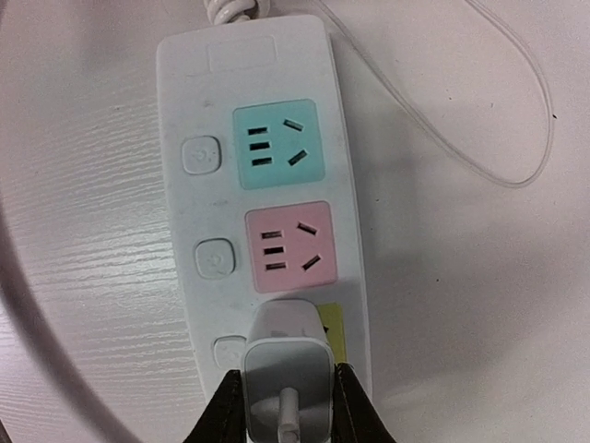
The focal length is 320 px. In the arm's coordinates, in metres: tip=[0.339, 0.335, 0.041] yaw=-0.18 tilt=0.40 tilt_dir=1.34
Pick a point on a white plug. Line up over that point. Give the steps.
White plug: pixel (288, 370)
Spot straight below the gripper: (286, 383)
Error right in the picture ≈ 0.001 m
Error up in the picture ≈ 0.008 m
Picture right, in the arm's axes = (cos(yaw), sin(yaw)) = (cos(-0.18), sin(-0.18)) = (0.984, -0.179)
Picture up, in the arm's axes = (-sin(yaw), cos(yaw)) = (0.179, 0.984)
Move = error right × picture right + error up × picture up = 0.001 × (0.984, -0.179) + 0.008 × (0.179, 0.984) = (0.002, 0.008) m
Target = tip + move = (0.339, 0.335) + (0.002, 0.008) = (0.341, 0.343) m
Distance to move = √(0.002² + 0.008²) = 0.008 m
Lined up before moving (within 0.02 m)? 0.008 < 0.02, so yes
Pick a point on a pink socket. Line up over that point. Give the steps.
Pink socket: pixel (288, 247)
Spot straight below the gripper: (286, 383)
Error right in the picture ≈ 0.002 m
Error up in the picture ≈ 0.041 m
Picture right, in the arm's axes = (cos(yaw), sin(yaw)) = (cos(-0.18), sin(-0.18)) = (0.984, -0.179)
Picture up, in the arm's axes = (-sin(yaw), cos(yaw)) = (0.179, 0.984)
Move = error right × picture right + error up × picture up = 0.002 × (0.984, -0.179) + 0.041 × (0.179, 0.984) = (0.009, 0.040) m
Target = tip + move = (0.339, 0.335) + (0.009, 0.040) = (0.348, 0.375) m
Distance to move = √(0.009² + 0.040²) = 0.041 m
Lined up before moving (within 0.02 m)? 0.041 ≥ 0.02, so no
